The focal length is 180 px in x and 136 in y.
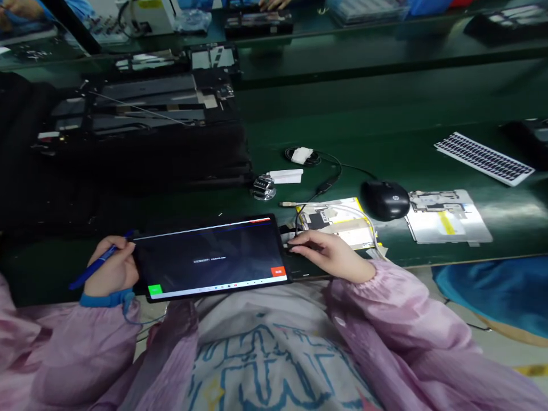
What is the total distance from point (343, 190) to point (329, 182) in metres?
0.04

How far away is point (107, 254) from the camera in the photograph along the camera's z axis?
24.8 centimetres

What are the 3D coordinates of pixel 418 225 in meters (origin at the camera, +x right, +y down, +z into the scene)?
(0.274, 0.050, 0.378)

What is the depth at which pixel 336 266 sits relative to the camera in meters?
0.27

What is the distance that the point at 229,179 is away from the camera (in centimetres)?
36.2

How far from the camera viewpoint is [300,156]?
0.42 meters

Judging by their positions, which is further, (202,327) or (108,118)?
(202,327)

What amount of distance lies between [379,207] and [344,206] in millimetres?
60

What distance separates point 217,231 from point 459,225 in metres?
0.45

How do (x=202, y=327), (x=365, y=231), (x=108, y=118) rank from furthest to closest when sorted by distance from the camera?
(x=365, y=231), (x=202, y=327), (x=108, y=118)

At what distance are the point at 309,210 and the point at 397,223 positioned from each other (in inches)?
6.59

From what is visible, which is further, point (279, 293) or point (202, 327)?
point (279, 293)

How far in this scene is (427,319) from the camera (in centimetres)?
27.7

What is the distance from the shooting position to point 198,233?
0.924 feet

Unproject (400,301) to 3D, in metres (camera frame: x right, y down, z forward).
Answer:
(0.164, 0.166, 0.255)

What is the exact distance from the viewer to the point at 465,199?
406 mm

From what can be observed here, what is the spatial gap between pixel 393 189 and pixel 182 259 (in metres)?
0.42

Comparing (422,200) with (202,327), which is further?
(422,200)

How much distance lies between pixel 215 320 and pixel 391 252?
34.5 cm

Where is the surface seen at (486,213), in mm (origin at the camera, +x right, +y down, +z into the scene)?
(406, 20, 396)

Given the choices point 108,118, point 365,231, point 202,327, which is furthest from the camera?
point 365,231

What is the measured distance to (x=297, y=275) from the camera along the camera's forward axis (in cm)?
32.4

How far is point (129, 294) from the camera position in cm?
25.7
